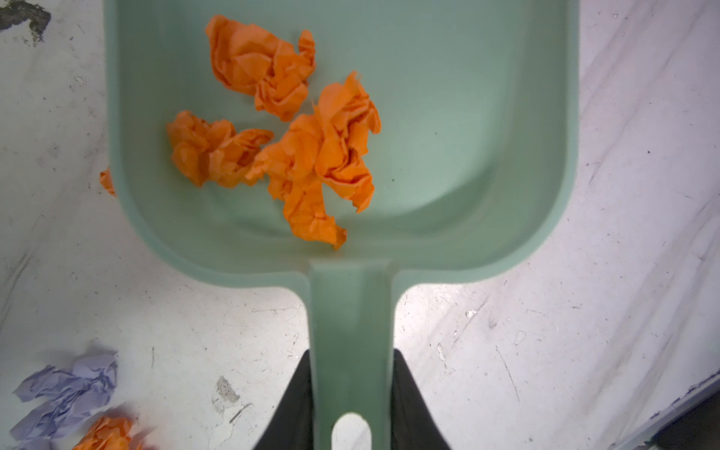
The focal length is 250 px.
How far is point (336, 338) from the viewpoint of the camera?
3.02 inches

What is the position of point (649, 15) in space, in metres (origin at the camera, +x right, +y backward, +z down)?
(0.209, -0.179, -0.136)

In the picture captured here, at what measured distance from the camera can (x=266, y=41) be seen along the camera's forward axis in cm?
8.3

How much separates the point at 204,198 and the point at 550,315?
22.8 cm

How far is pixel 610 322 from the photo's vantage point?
7.34 inches

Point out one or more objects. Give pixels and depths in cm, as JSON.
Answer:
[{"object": "green dustpan", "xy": [448, 116], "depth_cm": 10.0}]

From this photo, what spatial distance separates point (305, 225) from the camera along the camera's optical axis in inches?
3.61

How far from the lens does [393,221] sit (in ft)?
0.342

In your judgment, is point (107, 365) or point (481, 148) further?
point (107, 365)

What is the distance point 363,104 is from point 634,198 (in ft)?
0.741

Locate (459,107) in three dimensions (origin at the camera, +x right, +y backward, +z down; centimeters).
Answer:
(4.2, -10.0, -4.2)

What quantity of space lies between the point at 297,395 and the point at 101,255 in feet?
0.552

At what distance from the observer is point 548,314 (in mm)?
182

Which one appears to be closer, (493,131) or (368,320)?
(368,320)

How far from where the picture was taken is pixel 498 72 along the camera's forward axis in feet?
0.321

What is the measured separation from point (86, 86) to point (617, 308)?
38.3 cm

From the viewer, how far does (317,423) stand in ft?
0.246

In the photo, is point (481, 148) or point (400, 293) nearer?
point (400, 293)
